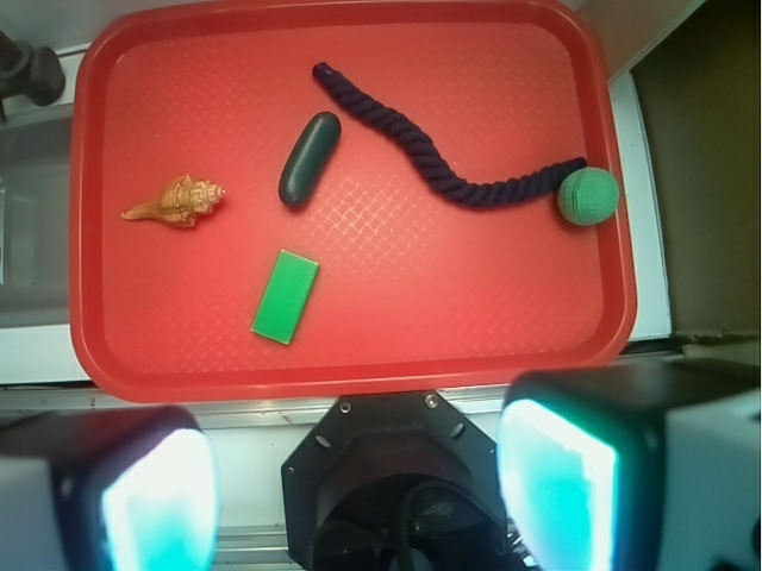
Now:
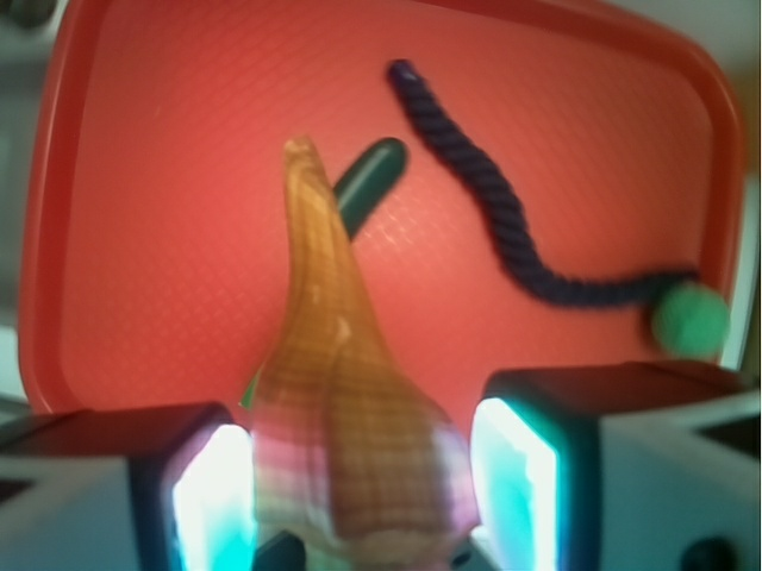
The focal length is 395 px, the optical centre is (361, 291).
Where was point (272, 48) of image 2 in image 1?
[230, 77]
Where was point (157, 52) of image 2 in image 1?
[150, 97]
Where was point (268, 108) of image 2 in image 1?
[235, 117]
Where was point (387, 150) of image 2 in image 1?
[322, 119]
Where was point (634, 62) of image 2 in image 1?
[492, 25]
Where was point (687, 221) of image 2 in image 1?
[567, 126]
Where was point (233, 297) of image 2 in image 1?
[232, 255]
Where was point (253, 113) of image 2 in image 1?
[224, 122]
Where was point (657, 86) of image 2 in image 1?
[515, 37]
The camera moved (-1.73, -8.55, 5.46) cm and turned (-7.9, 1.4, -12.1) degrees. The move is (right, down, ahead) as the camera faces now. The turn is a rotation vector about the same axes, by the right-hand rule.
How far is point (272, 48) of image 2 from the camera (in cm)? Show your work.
In image 1: (230, 77)
Lens distortion: too large to triangulate
Depth by eye ≈ 20.3 cm
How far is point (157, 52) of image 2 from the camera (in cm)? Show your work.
In image 1: (150, 97)
Lens distortion: too large to triangulate
Depth by eye ≈ 20.1 cm
